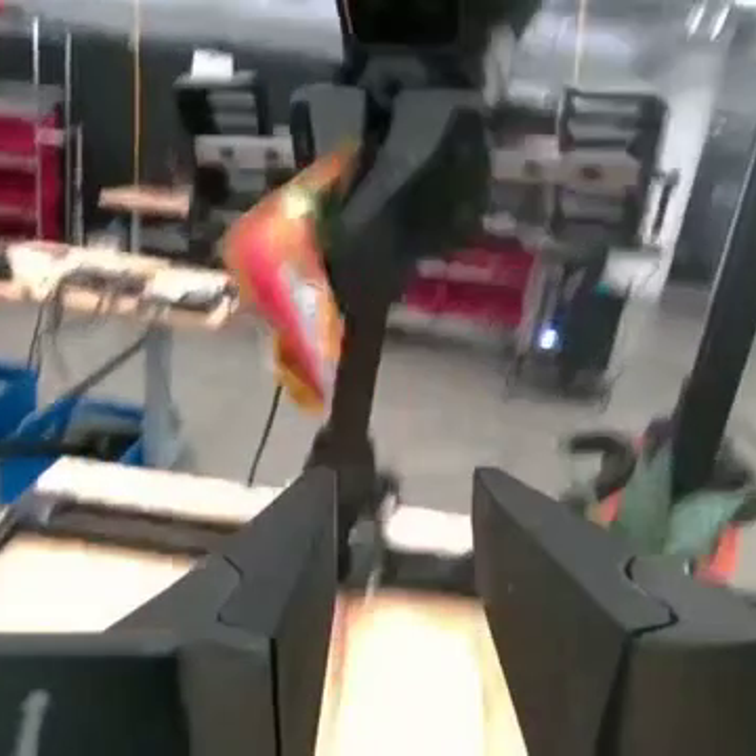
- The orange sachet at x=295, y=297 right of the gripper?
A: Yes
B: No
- B
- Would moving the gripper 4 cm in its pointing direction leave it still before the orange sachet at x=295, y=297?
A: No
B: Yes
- B
